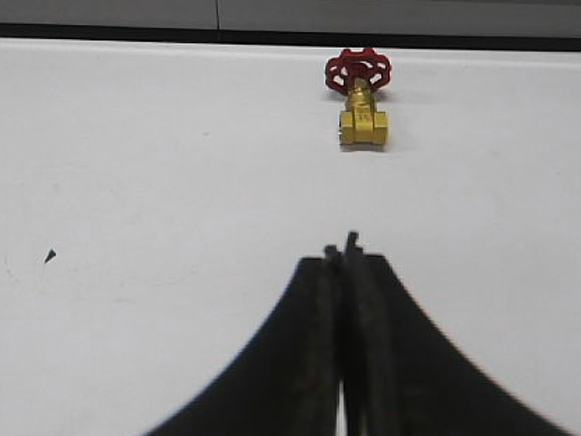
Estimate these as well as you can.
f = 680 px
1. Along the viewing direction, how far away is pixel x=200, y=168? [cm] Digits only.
48.5
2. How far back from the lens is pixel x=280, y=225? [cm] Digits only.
45.0
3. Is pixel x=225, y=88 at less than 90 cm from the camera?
yes
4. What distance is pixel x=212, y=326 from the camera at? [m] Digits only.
0.399
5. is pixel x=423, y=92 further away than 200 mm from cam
yes
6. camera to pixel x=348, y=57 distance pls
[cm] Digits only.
50.9
